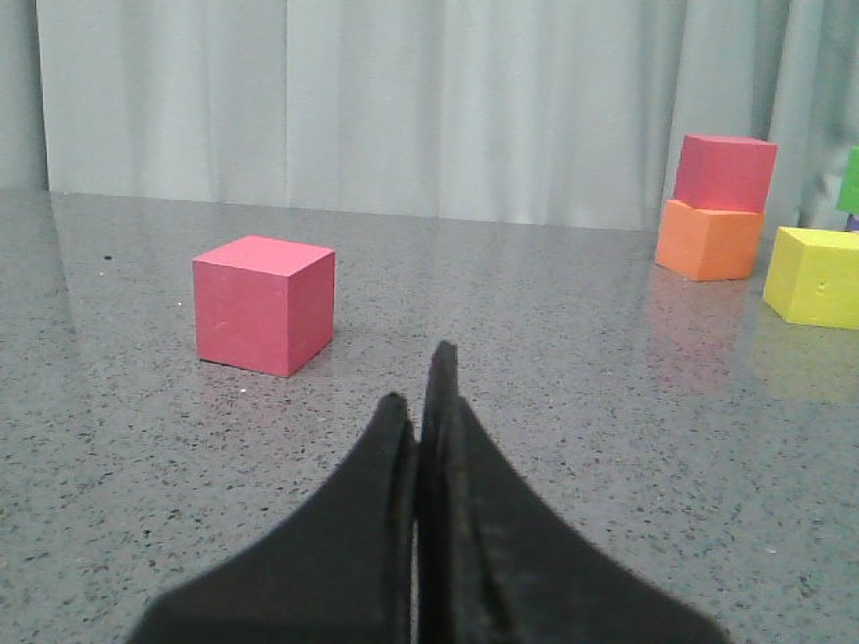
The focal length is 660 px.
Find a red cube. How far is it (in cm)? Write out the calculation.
Location: (263, 303)
Endpoints: (195, 306), (333, 306)
Span in pixels = 333 − 195 = 138 px
True span ≈ 8.0 cm
Depth = focal length × true span / span in pixels = 660 × 8.0 / 138 = 38.3 cm
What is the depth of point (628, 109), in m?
0.74
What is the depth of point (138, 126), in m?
0.77
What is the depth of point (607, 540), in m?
0.26
